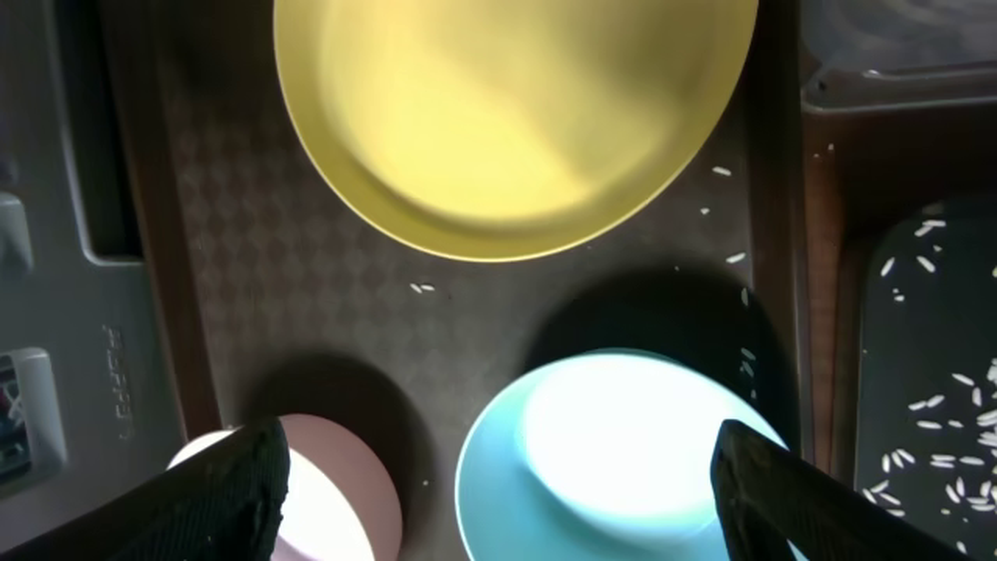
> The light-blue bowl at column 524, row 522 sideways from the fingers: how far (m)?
0.012 meters to the right.
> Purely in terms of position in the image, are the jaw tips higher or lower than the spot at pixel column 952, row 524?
Higher.
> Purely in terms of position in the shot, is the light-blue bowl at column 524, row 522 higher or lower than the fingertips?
Lower.
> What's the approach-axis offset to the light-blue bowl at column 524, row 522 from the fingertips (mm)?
79 millimeters.
